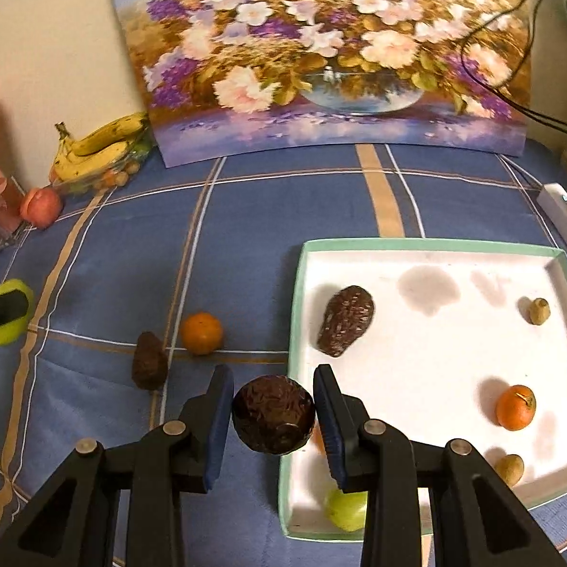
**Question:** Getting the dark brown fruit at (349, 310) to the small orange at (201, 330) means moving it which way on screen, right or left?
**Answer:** Left

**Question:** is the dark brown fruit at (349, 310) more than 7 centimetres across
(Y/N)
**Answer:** N

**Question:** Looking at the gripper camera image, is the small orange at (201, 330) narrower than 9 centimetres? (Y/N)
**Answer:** Y

